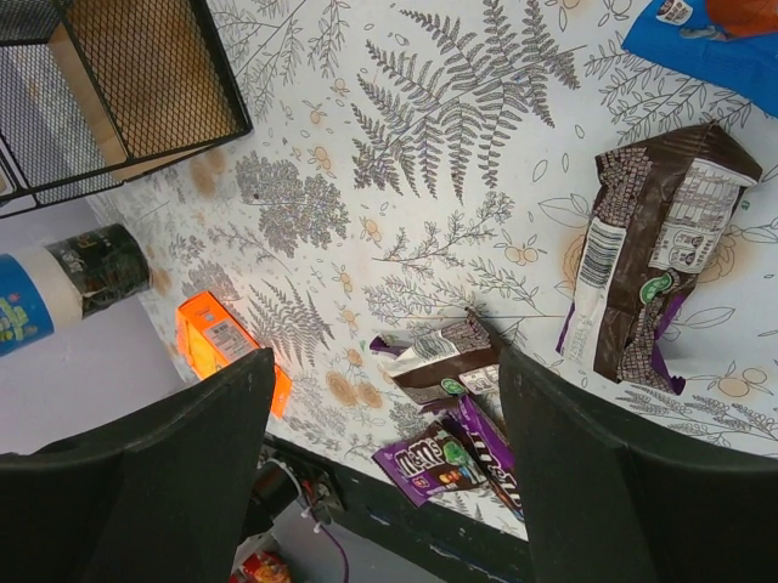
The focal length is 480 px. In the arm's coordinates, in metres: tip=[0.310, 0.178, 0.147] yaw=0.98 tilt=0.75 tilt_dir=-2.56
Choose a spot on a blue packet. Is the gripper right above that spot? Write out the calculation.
Blue packet: at (717, 41)
Where the gripper would land: (565, 218)
Gap right in the picture ≈ 0.042 m
Gap up in the picture ≈ 0.082 m
Picture right, in the arm's axes = (cos(yaw), sin(yaw)) = (cos(0.98), sin(0.98)) = (0.557, 0.830)
Picture up, in the arm's axes = (-sin(yaw), cos(yaw)) = (-0.830, 0.557)
Move = gap right · picture right + gap up · picture up = 0.042 · (0.557, 0.830) + 0.082 · (-0.830, 0.557) = (-0.045, 0.081) m
Target = tip + move = (0.310, 0.178) + (-0.045, 0.081) = (0.265, 0.259) m
Length of the move = √((-0.045)² + 0.081²) = 0.093 m
Lined up (within 0.02 m)? 0.093 ≥ 0.02, so no
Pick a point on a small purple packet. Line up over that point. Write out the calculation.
Small purple packet: at (430, 464)
Where the gripper would land: (565, 218)
Gap right in the picture ≈ -0.055 m
Gap up in the picture ≈ -0.223 m
Picture right, in the arm's axes = (cos(yaw), sin(yaw)) = (cos(0.98), sin(0.98)) = (0.557, 0.830)
Picture up, in the arm's axes = (-sin(yaw), cos(yaw)) = (-0.830, 0.557)
Move = gap right · picture right + gap up · picture up = -0.055 · (0.557, 0.830) + (-0.223) · (-0.830, 0.557) = (0.154, -0.170) m
Target = tip + move = (0.310, 0.178) + (0.154, -0.170) = (0.464, 0.008) m
Length of the move = √(0.154² + (-0.170)²) = 0.229 m
Lined up to begin with (within 0.02 m)? 0.229 ≥ 0.02, so no
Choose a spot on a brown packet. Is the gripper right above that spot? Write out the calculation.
Brown packet: at (669, 197)
Where the gripper would land: (565, 218)
Gap right in the picture ≈ 0.044 m
Gap up in the picture ≈ 0.031 m
Picture right, in the arm's axes = (cos(yaw), sin(yaw)) = (cos(0.98), sin(0.98)) = (0.557, 0.830)
Picture up, in the arm's axes = (-sin(yaw), cos(yaw)) = (-0.830, 0.557)
Move = gap right · picture right + gap up · picture up = 0.044 · (0.557, 0.830) + 0.031 · (-0.830, 0.557) = (-0.001, 0.054) m
Target = tip + move = (0.310, 0.178) + (-0.001, 0.054) = (0.309, 0.232) m
Length of the move = √((-0.001)² + 0.054²) = 0.054 m
Lined up (within 0.02 m)? 0.054 ≥ 0.02, so no
